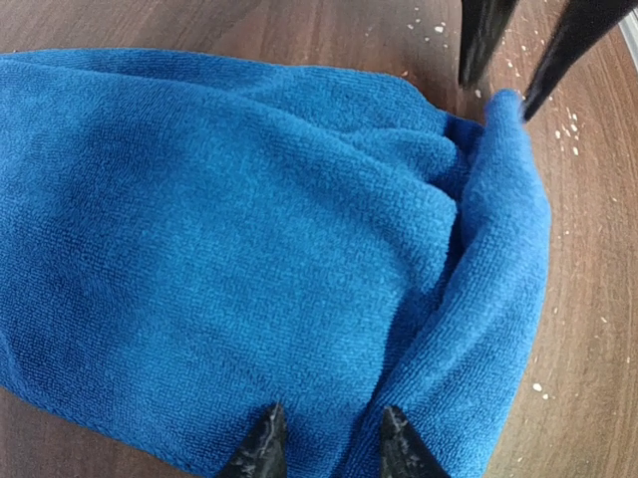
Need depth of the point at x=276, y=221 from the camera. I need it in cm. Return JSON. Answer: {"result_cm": 9.4}
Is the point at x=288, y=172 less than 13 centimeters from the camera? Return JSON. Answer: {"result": true}
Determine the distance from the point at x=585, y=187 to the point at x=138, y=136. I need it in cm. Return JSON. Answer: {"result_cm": 19.2}
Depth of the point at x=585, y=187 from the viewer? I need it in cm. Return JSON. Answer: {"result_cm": 13.1}
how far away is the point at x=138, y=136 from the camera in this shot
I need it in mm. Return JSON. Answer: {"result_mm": 91}
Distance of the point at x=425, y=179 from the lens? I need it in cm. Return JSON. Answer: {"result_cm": 10.5}
